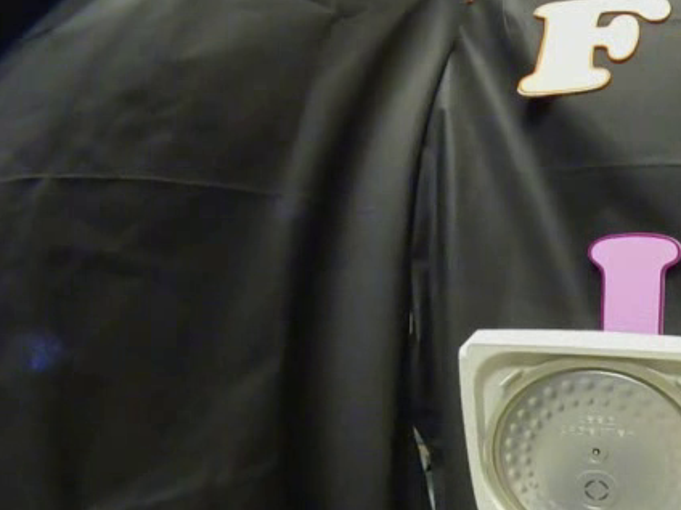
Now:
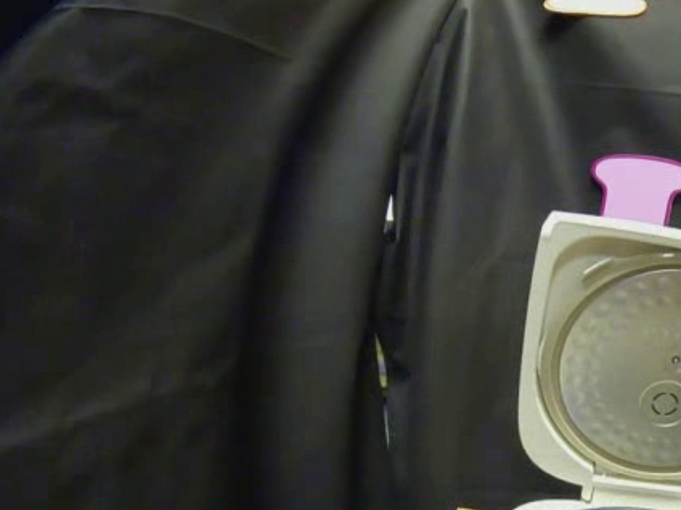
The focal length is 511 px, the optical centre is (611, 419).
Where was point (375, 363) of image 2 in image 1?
[414, 449]
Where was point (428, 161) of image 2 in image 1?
[436, 264]
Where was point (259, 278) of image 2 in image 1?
[294, 386]
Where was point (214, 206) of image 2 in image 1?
[242, 333]
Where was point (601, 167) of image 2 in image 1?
[596, 250]
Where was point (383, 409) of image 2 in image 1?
[427, 488]
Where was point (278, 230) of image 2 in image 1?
[305, 344]
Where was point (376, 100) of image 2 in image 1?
[375, 216]
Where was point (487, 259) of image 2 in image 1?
hidden
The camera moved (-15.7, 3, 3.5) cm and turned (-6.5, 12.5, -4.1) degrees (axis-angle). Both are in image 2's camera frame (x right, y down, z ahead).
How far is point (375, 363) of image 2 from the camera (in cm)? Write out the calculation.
Same point in image 1: (414, 449)
Lens distortion: too large to triangulate
Estimated depth ~ 67.5 cm
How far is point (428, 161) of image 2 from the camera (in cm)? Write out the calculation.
Same point in image 1: (436, 264)
Lens distortion: too large to triangulate
Estimated depth ~ 60.7 cm
